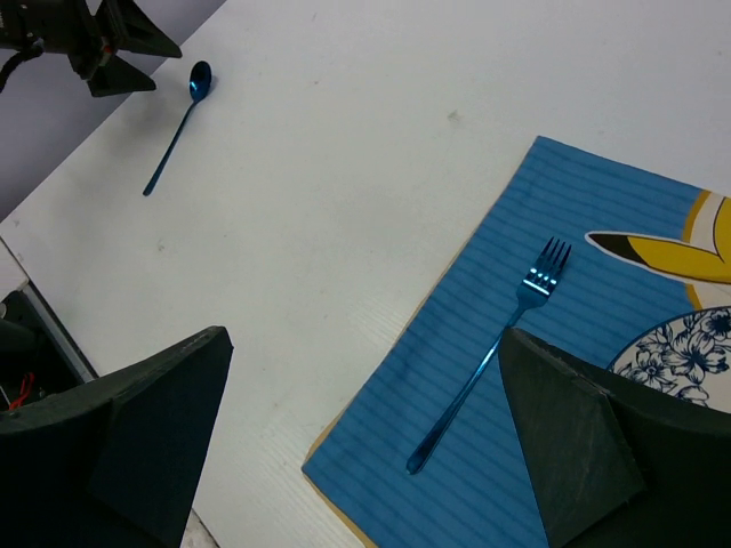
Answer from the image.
Am I to the right of the blue floral plate at (684,348), meaning I should slide left? Write 1 for yes and 0 for no.
Answer:
0
Depth reading at the blue floral plate at (684,348)? No need to be exact.
Answer:
~300 millimetres.
Distance the end effector must still advance to come level with the fork at (539,283)? No need to be exact.
Answer:
~147 millimetres.
How far do I need to slide sideways to line up with the fork at (539,283)? No need to be exact.
Answer:
Right by 141 millimetres.
